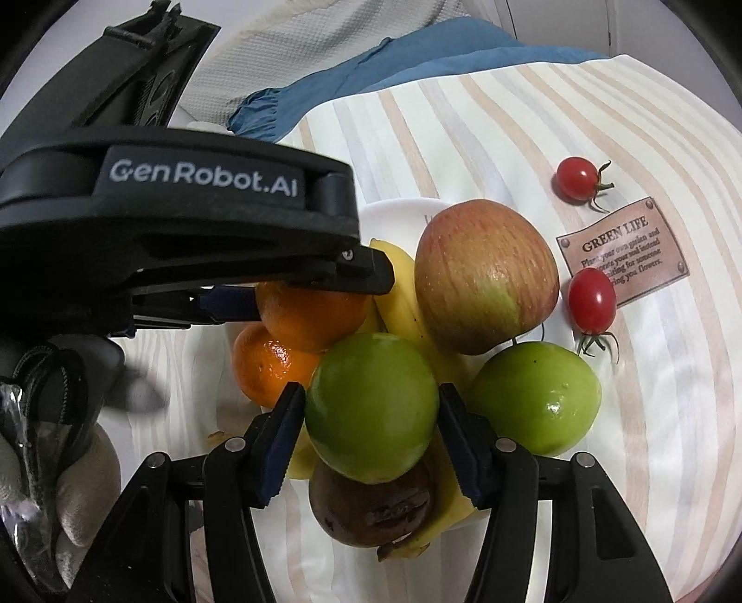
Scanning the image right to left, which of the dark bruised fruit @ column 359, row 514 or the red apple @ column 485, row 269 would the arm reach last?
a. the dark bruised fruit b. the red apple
a.
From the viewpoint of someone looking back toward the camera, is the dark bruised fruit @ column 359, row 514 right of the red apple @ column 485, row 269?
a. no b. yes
b.
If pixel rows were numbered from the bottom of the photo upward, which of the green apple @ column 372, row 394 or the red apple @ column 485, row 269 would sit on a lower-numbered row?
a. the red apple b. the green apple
b.
